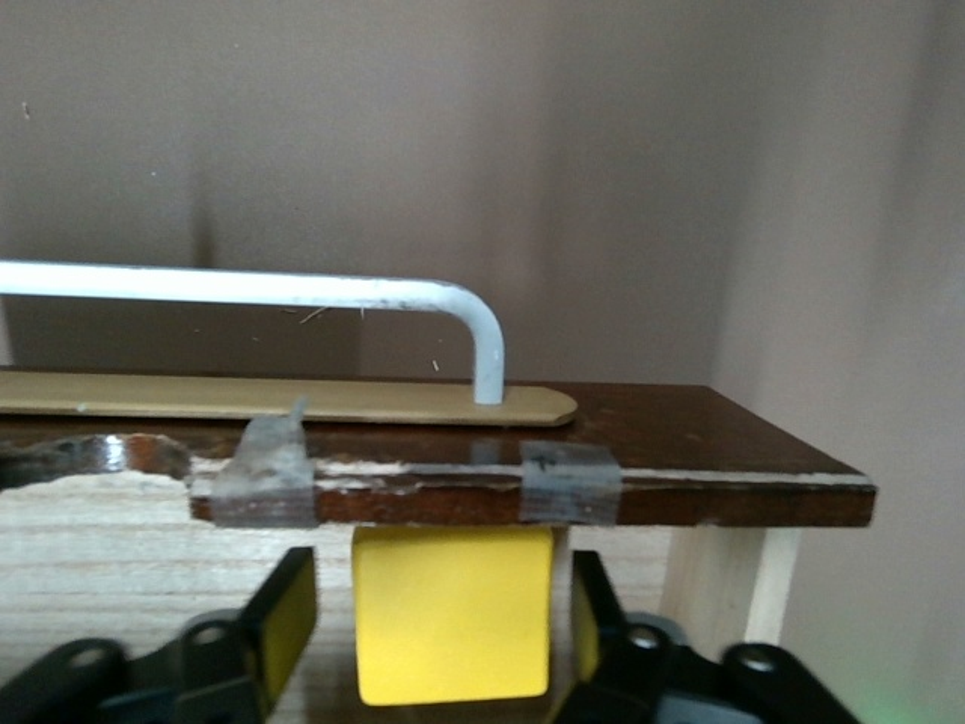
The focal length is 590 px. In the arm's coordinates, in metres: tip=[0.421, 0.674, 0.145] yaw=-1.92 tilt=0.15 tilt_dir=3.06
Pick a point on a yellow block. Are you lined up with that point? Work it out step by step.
Yellow block: at (450, 599)
Going straight down, the gripper lands at: (447, 576)
Offset right in the image: about 0.001 m
Offset up in the image: about 0.007 m (measured in the arm's xy plane; from this camera angle, the point appears below the landing spot)
Image right, in the arm's axes = (cos(yaw), sin(yaw)) = (cos(-1.92), sin(-1.92)) = (-0.342, -0.940)
Image up, in the arm's axes = (-sin(yaw), cos(yaw)) = (0.940, -0.342)
Move = offset right * image right + offset up * image up = 0.001 * (-0.342, -0.940) + 0.007 * (0.940, -0.342) = (0.006, -0.003) m
Goal = tip + move = (0.421, 0.674) + (0.006, -0.003) = (0.427, 0.671) m
Length of the move = sqrt(0.006^2 + (-0.003)^2) = 0.007 m
Lined up (within 0.02 m)? 0.007 < 0.02, so yes
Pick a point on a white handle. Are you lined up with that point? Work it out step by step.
White handle: at (21, 278)
Going straight down, the gripper lands at: (447, 576)
Offset right in the image: about -0.099 m
Offset up in the image: about 0.085 m
Image right, in the arm's axes = (cos(yaw), sin(yaw)) = (cos(-1.92), sin(-1.92)) = (-0.342, -0.940)
Image up, in the arm's axes = (-sin(yaw), cos(yaw)) = (0.940, -0.342)
Move = offset right * image right + offset up * image up = -0.099 * (-0.342, -0.940) + 0.085 * (0.940, -0.342) = (0.114, 0.064) m
Goal = tip + move = (0.421, 0.674) + (0.114, 0.064) = (0.535, 0.738) m
Length of the move = sqrt(0.114^2 + 0.064^2) = 0.131 m
Lined up (within 0.02 m)? 0.131 >= 0.02, so no
